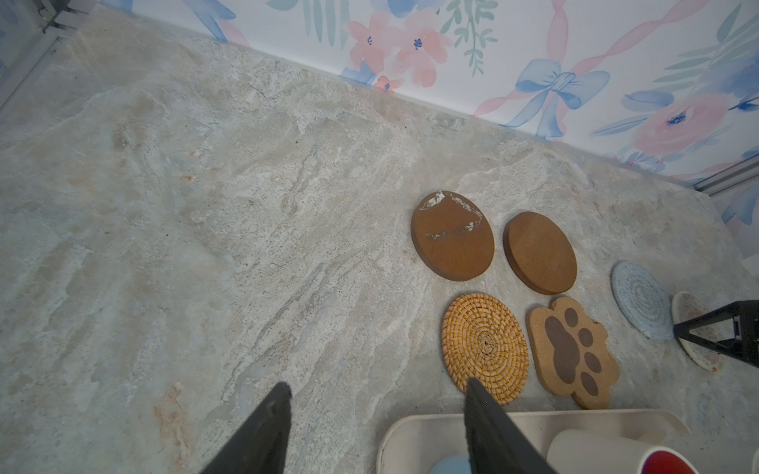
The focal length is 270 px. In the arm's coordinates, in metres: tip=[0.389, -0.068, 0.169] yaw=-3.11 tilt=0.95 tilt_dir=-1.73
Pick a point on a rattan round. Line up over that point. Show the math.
Rattan round: at (485, 345)
Where the gripper would land: (321, 391)
Gap right in the image: about 0.172 m
Gap up in the image: about 0.040 m
Image right, in the arm's axes = (cos(yaw), sin(yaw)) = (cos(-3.11), sin(-3.11)) = (-1.000, -0.032)
Image up, in the arm's axes = (-sin(yaw), cos(yaw)) = (0.032, -1.000)
Move = gap right * image right + gap up * image up = 0.172 * (-1.000, -0.032) + 0.040 * (0.032, -1.000) = (-0.171, -0.046) m
Target = tip + move = (0.389, -0.068) + (-0.171, -0.046) = (0.218, -0.114) m
Distance to move = sqrt((-0.171)^2 + (-0.046)^2) = 0.177 m
Lined up to begin with (within 0.02 m)? 0.177 >= 0.02, so no
